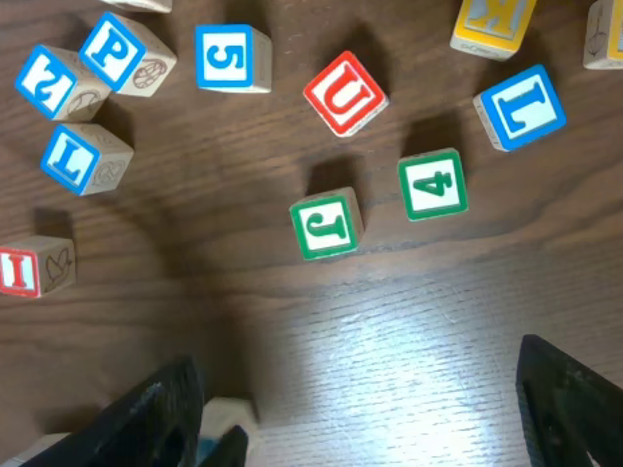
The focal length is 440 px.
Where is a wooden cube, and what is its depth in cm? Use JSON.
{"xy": [34, 261], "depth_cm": 25.9}
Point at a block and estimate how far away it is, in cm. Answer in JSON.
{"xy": [344, 93], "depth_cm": 21.0}
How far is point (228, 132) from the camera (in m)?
0.26
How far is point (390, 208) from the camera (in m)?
0.25
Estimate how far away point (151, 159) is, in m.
0.27
